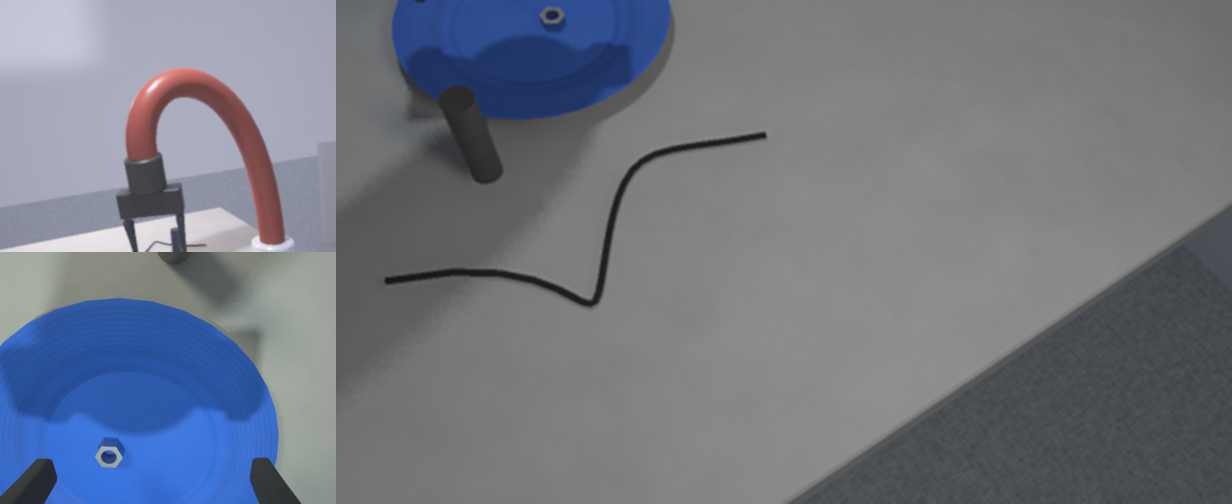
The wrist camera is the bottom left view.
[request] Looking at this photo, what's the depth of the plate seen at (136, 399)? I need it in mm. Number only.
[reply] 141
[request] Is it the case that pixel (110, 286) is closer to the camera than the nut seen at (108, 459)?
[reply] Yes
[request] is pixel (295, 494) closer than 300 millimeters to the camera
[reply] Yes
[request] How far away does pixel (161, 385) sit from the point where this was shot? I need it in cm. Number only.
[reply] 13.9
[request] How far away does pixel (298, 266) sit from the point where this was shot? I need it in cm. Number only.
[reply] 12.6
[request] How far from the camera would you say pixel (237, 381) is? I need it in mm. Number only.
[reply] 131
